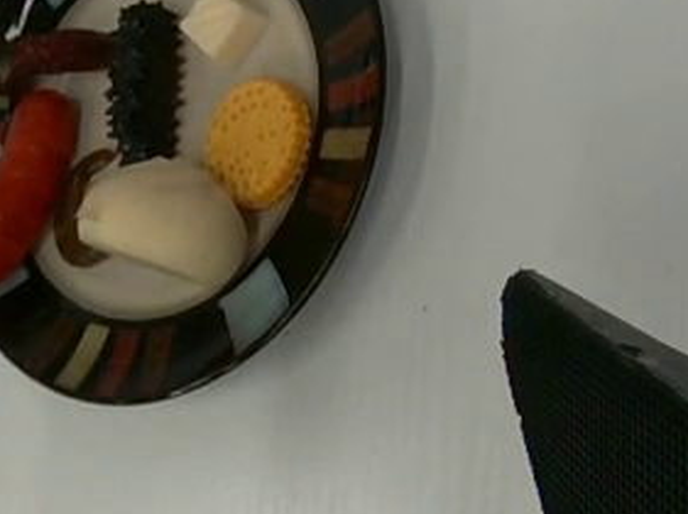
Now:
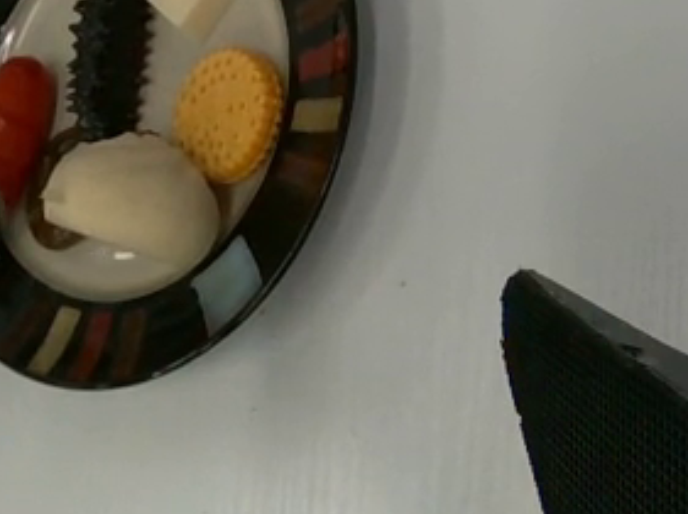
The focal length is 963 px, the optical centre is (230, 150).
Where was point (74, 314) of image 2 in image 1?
[102, 331]
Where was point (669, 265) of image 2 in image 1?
[683, 295]
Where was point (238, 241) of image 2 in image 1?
[265, 264]
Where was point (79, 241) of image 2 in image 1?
[107, 259]
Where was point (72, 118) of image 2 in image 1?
[109, 141]
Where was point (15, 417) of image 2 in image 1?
[41, 431]
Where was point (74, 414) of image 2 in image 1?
[100, 429]
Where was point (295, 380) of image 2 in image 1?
[317, 400]
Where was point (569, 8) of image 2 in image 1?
[589, 47]
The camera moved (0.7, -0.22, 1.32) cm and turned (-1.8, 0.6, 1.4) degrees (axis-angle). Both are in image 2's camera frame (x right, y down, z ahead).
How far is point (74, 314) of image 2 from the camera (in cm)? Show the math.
Same point in image 1: (102, 331)
Lens distortion: small
With the camera's turn undone = (102, 331) rotated by (1.8, -0.6, -1.4) degrees = (97, 303)
Disparity in x = 97 - 74 = 23 px
Pixels from centre = 97 - 230 = -133 px
Depth = (focal length · move right - pixels from centre · move ahead) / disparity = (963 · 0.7 - (-133) · 1.32) / 23 = (674.1 - (-175.56)) / 23 = 849.66 / 23 = 36.9 cm
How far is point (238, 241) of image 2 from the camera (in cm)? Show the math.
Same point in image 1: (265, 264)
Lens distortion: small
With the camera's turn undone = (265, 264) rotated by (1.8, -0.6, -1.4) degrees = (257, 233)
Disparity in x = 257 - 238 = 19 px
Pixels from centre = 257 - 230 = 27 px
Depth = (focal length · move right - pixels from centre · move ahead) / disparity = (963 · 0.7 - 27 · 1.32) / 19 = (674.1 - 35.64) / 19 = 638.46 / 19 = 33.6 cm
